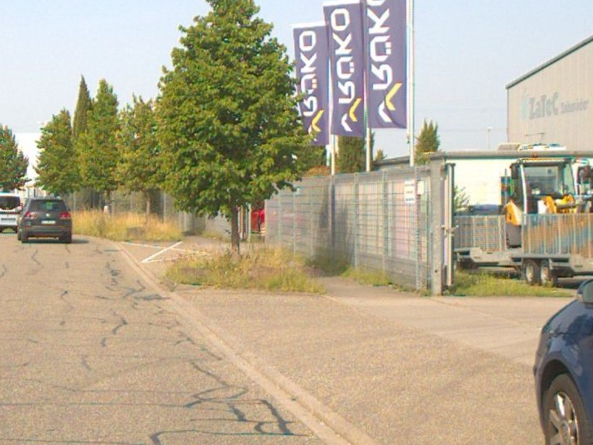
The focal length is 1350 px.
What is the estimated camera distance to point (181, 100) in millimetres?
27445

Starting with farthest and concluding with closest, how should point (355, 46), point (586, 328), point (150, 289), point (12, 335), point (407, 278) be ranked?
point (355, 46), point (150, 289), point (407, 278), point (12, 335), point (586, 328)

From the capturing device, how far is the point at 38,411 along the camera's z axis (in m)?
10.5

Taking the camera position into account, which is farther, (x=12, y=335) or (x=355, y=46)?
(x=355, y=46)

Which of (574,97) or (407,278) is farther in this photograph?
(574,97)

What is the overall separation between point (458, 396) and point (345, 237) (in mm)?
18941

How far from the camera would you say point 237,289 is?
2464 cm

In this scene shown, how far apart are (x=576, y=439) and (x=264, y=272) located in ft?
58.4

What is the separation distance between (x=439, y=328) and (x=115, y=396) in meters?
6.73

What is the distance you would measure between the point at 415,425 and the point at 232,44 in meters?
17.7

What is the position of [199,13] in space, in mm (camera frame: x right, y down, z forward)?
(-1941, -3985, 27021)

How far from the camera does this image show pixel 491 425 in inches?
388

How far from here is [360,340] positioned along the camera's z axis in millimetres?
16061

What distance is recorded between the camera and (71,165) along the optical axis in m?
67.2

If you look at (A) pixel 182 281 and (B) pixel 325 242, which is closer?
(A) pixel 182 281

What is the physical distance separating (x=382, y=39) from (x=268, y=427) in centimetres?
1887

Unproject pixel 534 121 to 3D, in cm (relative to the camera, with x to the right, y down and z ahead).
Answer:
(1346, -550, 7960)

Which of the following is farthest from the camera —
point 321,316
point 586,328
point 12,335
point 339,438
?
point 321,316

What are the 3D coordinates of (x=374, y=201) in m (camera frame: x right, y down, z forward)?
(1.61, -0.43, 29.04)

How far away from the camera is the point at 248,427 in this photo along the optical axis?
10047 mm

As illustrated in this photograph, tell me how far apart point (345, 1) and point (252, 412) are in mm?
21956

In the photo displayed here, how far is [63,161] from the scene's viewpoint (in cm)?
6696

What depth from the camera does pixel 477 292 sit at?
22.8 metres
